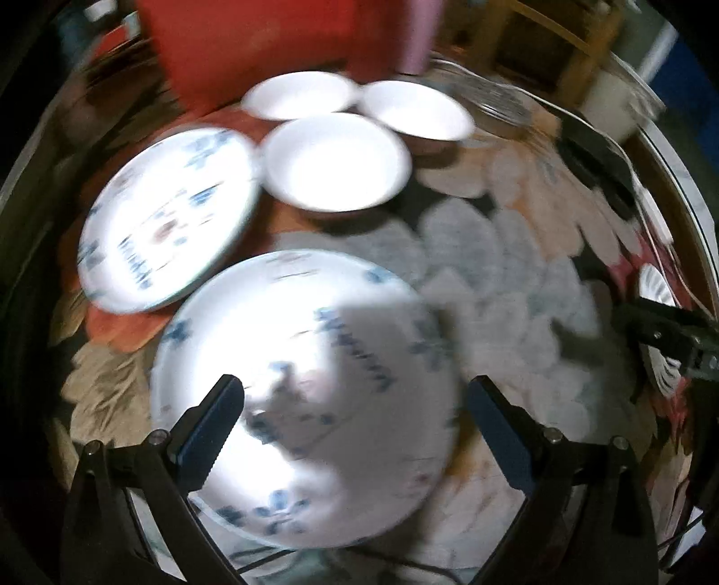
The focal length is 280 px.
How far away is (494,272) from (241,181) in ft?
0.77

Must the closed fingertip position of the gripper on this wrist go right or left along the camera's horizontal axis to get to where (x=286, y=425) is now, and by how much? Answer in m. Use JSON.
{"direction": "left", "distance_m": 0.045}

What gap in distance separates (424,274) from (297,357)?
0.378ft

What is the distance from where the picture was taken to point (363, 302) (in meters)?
0.18

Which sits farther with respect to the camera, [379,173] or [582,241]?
[582,241]

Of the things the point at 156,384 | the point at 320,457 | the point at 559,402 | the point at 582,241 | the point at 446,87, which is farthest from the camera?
the point at 446,87

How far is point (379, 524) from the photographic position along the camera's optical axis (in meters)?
0.12

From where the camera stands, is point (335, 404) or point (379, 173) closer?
point (335, 404)

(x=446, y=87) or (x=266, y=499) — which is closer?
(x=266, y=499)

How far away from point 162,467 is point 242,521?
109mm

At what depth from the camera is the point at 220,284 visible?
15.8 cm

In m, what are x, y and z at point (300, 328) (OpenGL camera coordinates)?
(-0.038, -0.019, -0.180)

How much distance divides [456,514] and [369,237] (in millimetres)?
231

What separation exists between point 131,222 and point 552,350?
1.352 ft

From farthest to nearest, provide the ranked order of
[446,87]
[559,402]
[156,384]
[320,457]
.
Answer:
[446,87]
[559,402]
[320,457]
[156,384]

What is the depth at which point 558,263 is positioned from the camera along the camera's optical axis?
9.33 inches

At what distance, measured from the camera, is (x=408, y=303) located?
0.548 feet

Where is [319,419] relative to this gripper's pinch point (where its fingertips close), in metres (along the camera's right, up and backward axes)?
(-0.025, -0.041, -0.033)

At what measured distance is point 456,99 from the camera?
29.2 centimetres

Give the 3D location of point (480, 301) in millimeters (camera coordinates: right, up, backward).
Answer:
(100, -1, -212)

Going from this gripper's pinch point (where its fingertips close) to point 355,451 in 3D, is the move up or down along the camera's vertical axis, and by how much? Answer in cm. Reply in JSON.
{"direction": "down", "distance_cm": 6.1}

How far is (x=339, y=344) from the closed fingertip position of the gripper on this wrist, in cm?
5.2

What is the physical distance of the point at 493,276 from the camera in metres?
0.22

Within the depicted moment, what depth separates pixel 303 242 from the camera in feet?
0.69

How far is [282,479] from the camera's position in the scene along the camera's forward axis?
0.477ft

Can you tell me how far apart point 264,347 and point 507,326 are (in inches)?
7.42

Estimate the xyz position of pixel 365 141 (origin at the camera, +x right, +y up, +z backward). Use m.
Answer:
(0.006, 0.133, -0.206)
